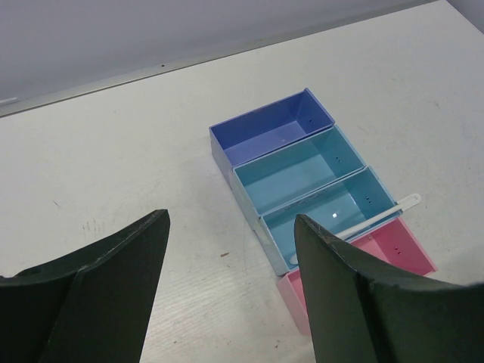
the white toothbrush depth estimate (metres):
0.365
left or right the white toothbrush:
right
